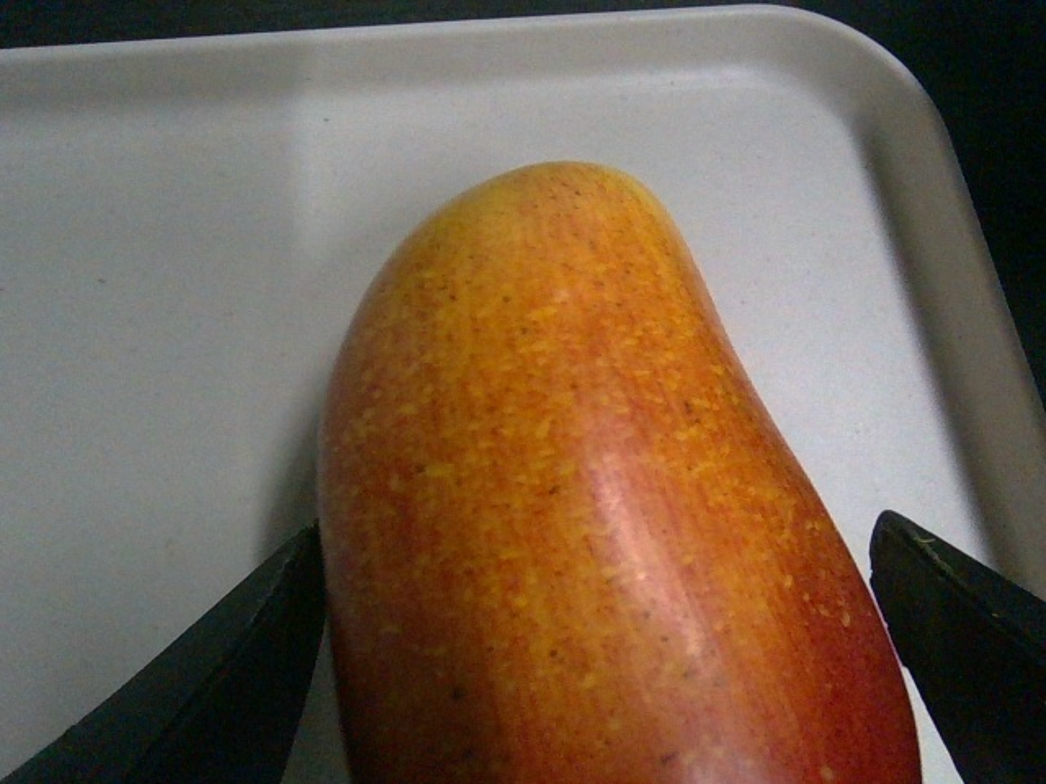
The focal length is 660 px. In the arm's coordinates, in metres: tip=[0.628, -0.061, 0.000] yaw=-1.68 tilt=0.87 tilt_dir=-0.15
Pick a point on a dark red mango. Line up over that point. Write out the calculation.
Dark red mango: pixel (589, 523)
Spot straight below the gripper: (598, 554)
Error right in the picture ≈ -0.006 m
Error up in the picture ≈ -0.002 m
Picture right, in the arm's axes = (cos(yaw), sin(yaw)) = (cos(-1.68), sin(-1.68)) = (-0.109, -0.994)
Picture up, in the arm's axes = (-sin(yaw), cos(yaw)) = (0.994, -0.109)
Move = error right · picture right + error up · picture up = -0.006 · (-0.109, -0.994) + (-0.002) · (0.994, -0.109) = (-0.001, 0.006) m
New position = tip + move = (0.628, -0.061) + (-0.001, 0.006) = (0.627, -0.055) m
Distance to move = √((-0.001)² + 0.006²) = 0.006 m
Lined up already (within 0.02 m)? 0.006 < 0.02, so yes
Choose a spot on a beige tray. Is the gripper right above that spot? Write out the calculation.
Beige tray: pixel (165, 245)
Spot straight below the gripper: (598, 554)
Error right in the picture ≈ -0.078 m
Error up in the picture ≈ 0.059 m
Picture right, in the arm's axes = (cos(yaw), sin(yaw)) = (cos(-1.68), sin(-1.68)) = (-0.109, -0.994)
Picture up, in the arm's axes = (-sin(yaw), cos(yaw)) = (0.994, -0.109)
Move = error right · picture right + error up · picture up = -0.078 · (-0.109, -0.994) + 0.059 · (0.994, -0.109) = (0.067, 0.071) m
New position = tip + move = (0.628, -0.061) + (0.067, 0.071) = (0.695, 0.010) m
Distance to move = √(0.067² + 0.071²) = 0.098 m
Lined up (within 0.02 m)? 0.098 ≥ 0.02, so no
